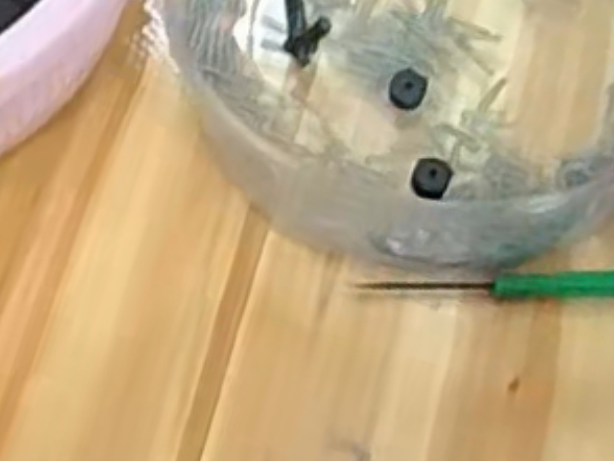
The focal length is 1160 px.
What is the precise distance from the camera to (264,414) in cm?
38.6

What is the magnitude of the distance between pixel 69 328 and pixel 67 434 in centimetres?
3.7

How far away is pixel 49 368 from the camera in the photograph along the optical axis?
1.296 ft

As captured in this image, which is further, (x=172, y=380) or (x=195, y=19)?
(x=195, y=19)

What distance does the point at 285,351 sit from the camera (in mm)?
395

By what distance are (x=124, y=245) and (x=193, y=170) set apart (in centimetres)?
3.7

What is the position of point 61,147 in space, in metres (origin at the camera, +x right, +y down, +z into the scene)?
(-0.089, -0.030, 0.430)

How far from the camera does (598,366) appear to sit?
1.282 feet

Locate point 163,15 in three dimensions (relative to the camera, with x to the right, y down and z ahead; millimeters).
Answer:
(-54, -82, 449)

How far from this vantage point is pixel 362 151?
42.3 centimetres

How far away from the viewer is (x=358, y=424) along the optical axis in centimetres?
38.3

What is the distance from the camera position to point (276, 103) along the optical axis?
435 millimetres

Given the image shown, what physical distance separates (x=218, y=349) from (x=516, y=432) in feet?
0.341

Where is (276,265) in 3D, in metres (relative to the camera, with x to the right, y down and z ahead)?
(-0.011, 0.012, 0.410)

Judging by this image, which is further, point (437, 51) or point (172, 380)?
point (437, 51)

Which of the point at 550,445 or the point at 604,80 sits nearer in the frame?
the point at 550,445

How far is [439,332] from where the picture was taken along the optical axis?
396mm

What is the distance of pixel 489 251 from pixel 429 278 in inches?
0.90

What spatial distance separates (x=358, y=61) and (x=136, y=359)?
0.139 metres

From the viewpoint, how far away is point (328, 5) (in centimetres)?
45.0

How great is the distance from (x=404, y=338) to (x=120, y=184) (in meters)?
0.118
